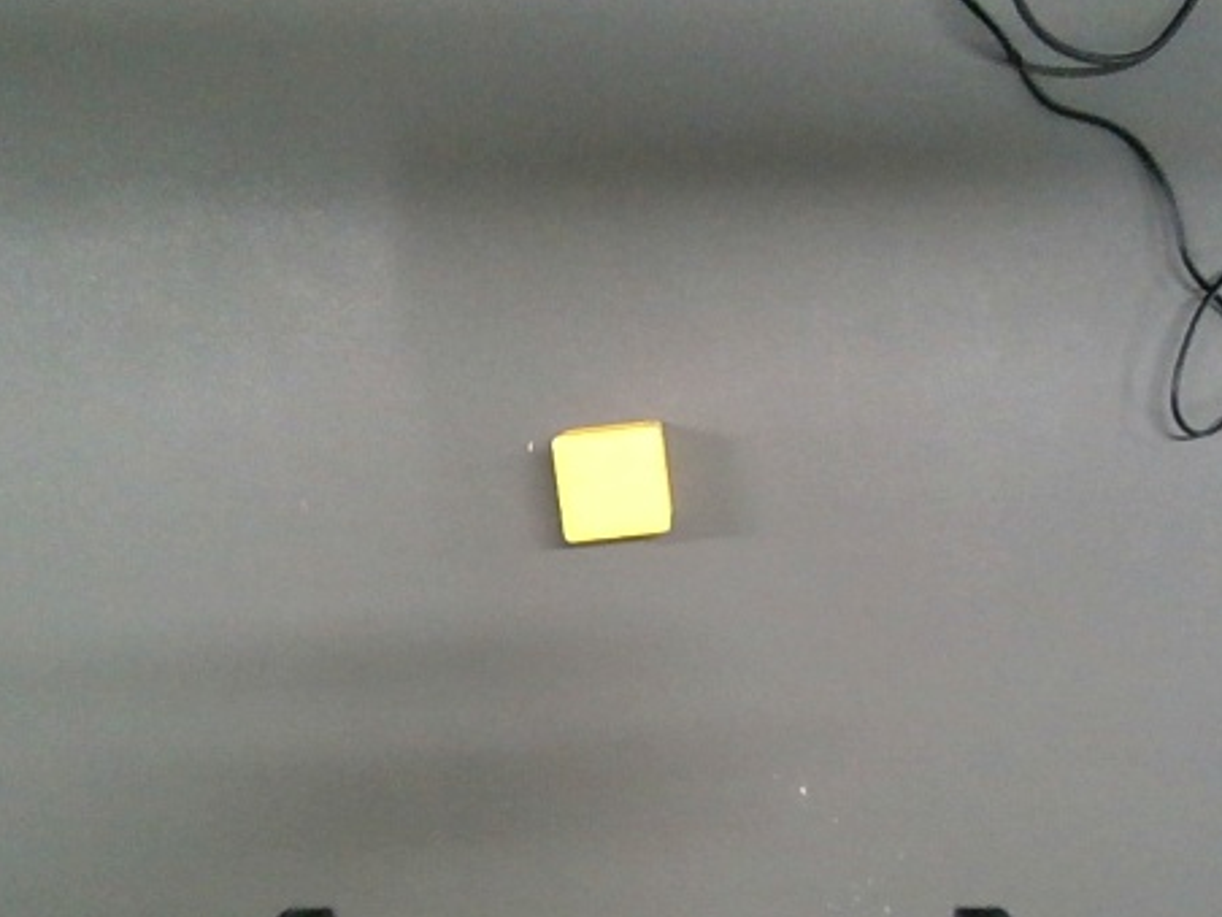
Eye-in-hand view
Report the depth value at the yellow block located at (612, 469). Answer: 0.493 m
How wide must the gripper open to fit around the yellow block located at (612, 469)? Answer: 0.052 m
